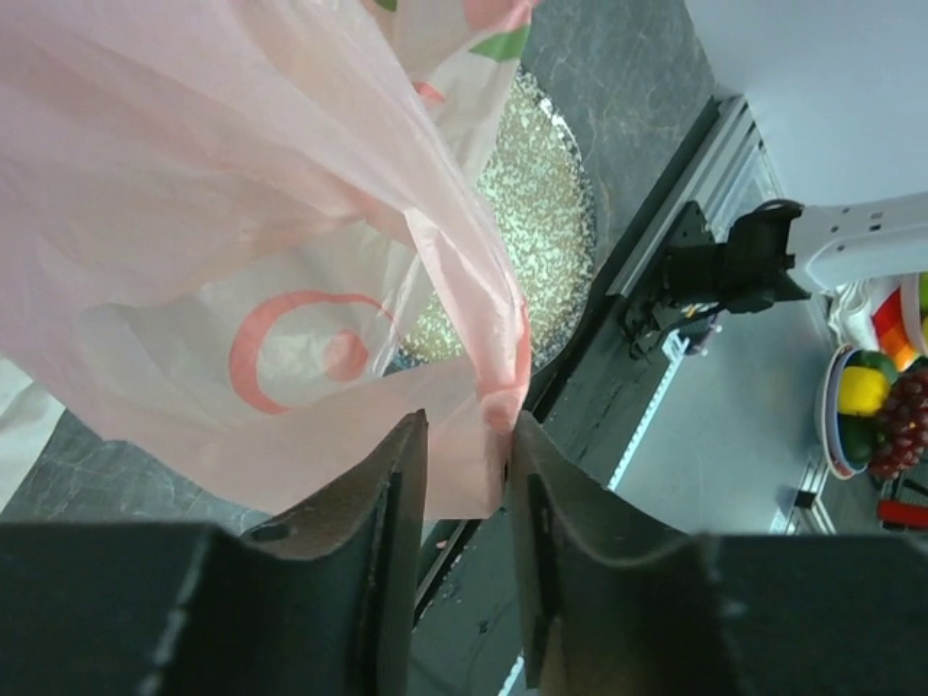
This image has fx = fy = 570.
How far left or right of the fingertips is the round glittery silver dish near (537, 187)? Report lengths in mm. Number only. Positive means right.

+58

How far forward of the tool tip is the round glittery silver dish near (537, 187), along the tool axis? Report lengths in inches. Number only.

13.3

